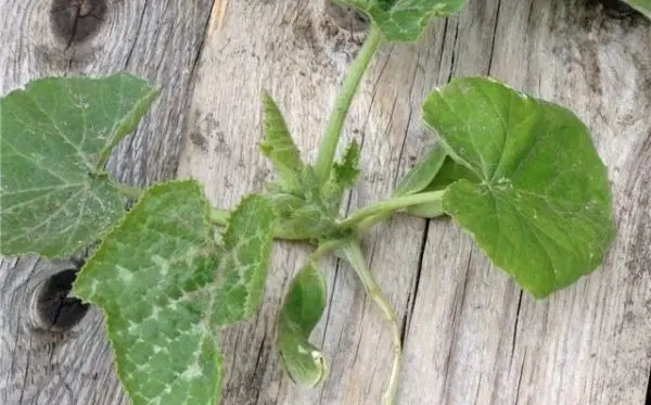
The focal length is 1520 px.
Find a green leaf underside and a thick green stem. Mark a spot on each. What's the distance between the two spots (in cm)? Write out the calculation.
Green leaf underside: pixel (523, 181), depth ~ 59.1 cm
Thick green stem: pixel (345, 103), depth ~ 59.9 cm
Gap across the image ~ 7.6 cm
Depth gap = 59.9 - 59.1 = 0.8 cm
Total distance = sqrt(gap across the image**2 + depth gap**2) = sqrt(7.6**2 + 0.8**2) = 7.6 cm
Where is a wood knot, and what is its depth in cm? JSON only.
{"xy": [59, 303], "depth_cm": 59.5}
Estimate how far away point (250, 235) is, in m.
0.556
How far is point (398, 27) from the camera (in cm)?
58.1
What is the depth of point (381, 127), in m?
0.631
